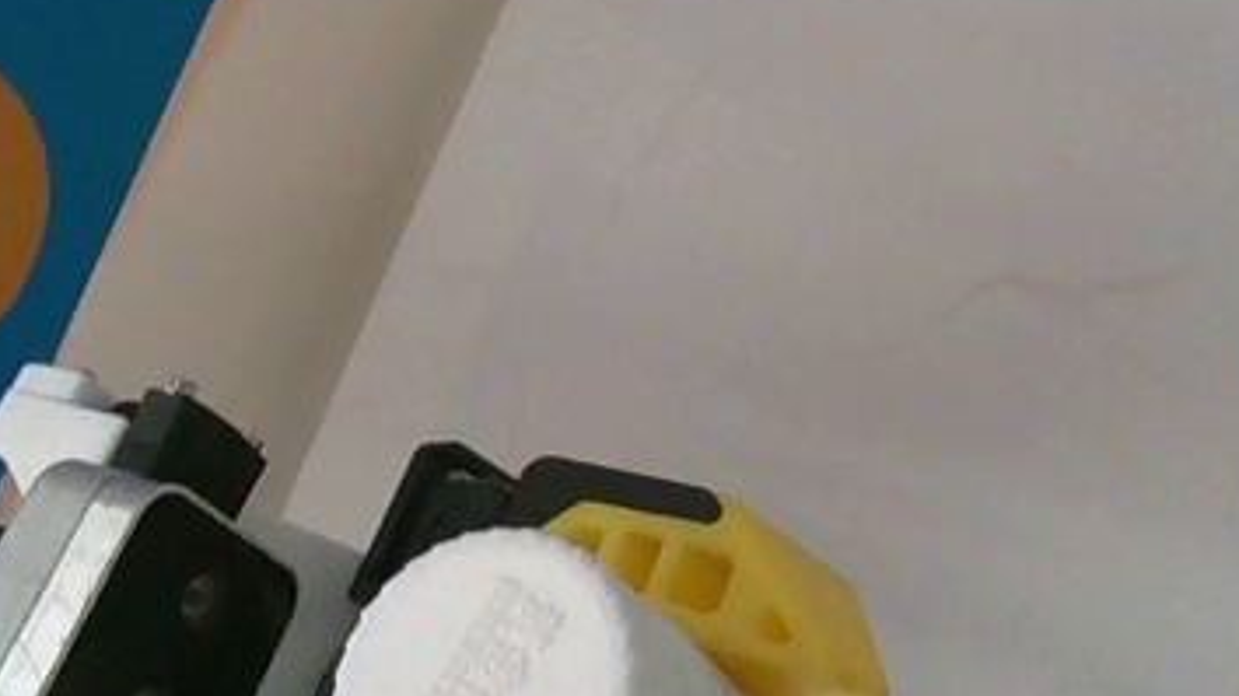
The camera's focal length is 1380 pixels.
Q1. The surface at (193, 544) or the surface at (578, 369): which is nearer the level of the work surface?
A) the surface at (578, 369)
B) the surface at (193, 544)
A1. A

